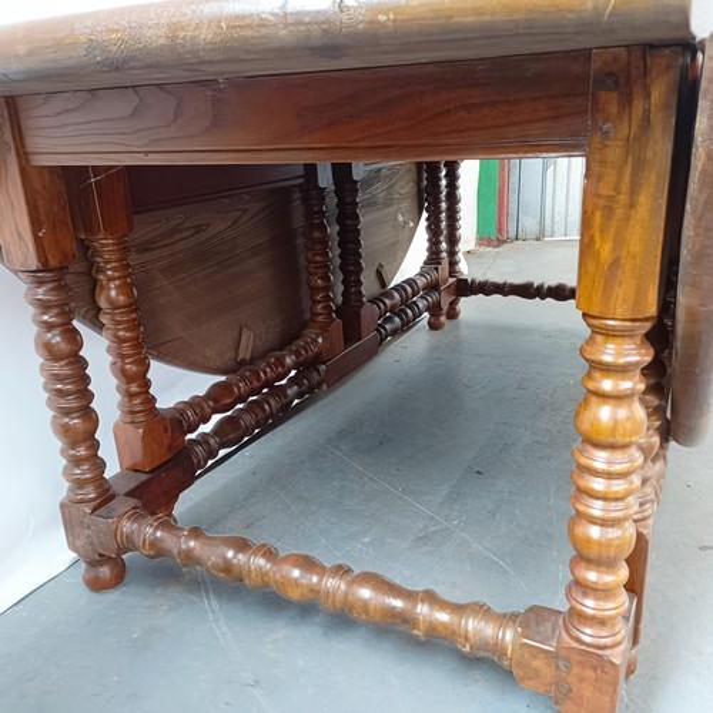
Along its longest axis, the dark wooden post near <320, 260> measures forty-five centimetres.
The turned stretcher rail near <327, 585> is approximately six centimetres in width.
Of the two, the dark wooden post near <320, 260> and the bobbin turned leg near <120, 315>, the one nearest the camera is the bobbin turned leg.
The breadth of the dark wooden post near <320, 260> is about six centimetres.
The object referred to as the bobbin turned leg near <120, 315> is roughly fifty-three centimetres long.
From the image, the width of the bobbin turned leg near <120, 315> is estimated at six centimetres.
